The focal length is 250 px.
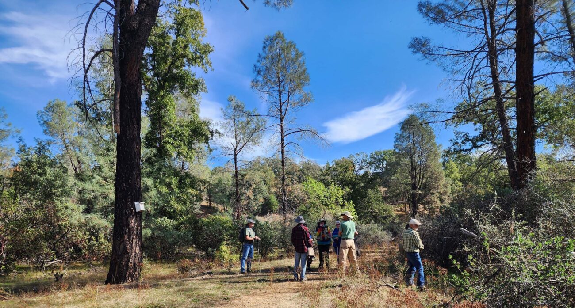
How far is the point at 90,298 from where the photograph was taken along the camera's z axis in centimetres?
467

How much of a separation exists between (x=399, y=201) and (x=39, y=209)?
35167mm

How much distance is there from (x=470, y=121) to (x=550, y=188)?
8.31 metres

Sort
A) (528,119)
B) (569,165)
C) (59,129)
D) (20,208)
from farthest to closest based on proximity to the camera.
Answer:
(59,129) → (20,208) → (528,119) → (569,165)

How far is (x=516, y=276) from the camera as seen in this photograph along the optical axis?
10.2 ft

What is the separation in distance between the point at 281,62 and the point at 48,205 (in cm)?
1312

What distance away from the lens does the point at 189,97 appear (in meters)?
16.2

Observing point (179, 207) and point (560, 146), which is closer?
point (560, 146)

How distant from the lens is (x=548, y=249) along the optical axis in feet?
11.0

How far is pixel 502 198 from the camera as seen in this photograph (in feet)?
22.0

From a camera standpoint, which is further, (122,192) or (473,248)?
(122,192)

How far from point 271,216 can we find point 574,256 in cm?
1530

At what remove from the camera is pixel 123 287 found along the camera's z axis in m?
5.57

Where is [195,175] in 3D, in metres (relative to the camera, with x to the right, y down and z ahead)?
(-6.30, 1.49, 17.47)

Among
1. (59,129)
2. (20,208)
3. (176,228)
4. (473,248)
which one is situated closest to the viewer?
(473,248)

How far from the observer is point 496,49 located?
851cm

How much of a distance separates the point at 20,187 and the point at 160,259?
10.0 metres

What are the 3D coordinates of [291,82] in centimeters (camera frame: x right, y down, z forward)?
(21, -397, 1420)

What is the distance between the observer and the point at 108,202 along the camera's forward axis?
14500 mm

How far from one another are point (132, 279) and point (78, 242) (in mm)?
10490

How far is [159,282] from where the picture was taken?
21.0 feet

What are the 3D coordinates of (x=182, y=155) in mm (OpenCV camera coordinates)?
(-6521, 110, 15867)

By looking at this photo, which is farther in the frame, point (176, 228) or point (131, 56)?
point (176, 228)
